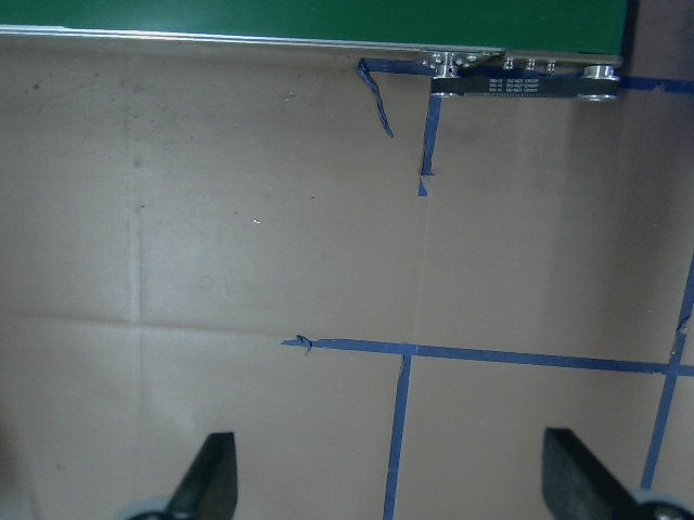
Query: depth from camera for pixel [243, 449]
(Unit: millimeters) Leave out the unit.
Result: 485
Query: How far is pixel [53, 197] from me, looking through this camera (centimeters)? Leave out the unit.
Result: 43.8
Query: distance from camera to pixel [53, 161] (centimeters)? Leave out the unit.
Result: 43.2
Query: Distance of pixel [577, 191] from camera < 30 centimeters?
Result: No.
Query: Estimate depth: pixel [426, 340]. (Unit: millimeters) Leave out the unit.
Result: 457
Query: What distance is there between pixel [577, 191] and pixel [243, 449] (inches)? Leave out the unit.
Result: 15.1
